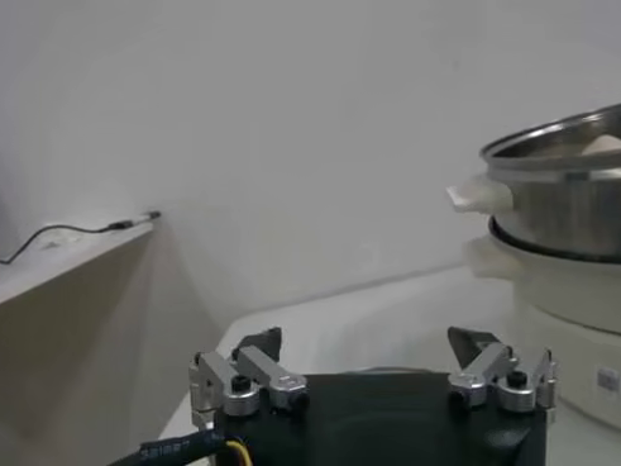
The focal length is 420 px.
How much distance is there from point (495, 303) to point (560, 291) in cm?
26.5

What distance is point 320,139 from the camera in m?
0.677

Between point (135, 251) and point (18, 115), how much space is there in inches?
11.41

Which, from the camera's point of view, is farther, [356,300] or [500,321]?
[356,300]

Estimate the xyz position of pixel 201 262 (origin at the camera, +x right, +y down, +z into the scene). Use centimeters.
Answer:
(-19.3, 5.3, 76.2)

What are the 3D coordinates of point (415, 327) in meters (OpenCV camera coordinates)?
(0.141, 0.126, 0.546)

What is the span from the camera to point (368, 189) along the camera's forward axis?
68.8cm

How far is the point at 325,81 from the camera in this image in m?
0.652

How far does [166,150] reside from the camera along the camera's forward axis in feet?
2.343

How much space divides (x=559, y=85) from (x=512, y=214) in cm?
41.9

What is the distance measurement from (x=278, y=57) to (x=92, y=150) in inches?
13.90

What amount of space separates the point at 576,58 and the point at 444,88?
0.653ft

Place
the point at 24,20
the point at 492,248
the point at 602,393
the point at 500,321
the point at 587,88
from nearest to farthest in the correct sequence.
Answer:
1. the point at 602,393
2. the point at 492,248
3. the point at 500,321
4. the point at 587,88
5. the point at 24,20

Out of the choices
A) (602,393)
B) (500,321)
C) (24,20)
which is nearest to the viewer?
(602,393)

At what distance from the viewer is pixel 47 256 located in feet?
2.019

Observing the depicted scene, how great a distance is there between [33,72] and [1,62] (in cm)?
5.1

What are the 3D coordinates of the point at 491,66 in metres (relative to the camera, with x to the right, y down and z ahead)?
(0.276, -0.253, 0.612)

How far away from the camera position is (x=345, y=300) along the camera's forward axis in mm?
692

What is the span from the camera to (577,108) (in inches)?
24.00

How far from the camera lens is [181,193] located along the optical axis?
73.1 centimetres

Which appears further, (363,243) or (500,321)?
(363,243)

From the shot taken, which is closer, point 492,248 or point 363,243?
point 492,248

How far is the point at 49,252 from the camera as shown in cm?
65.0
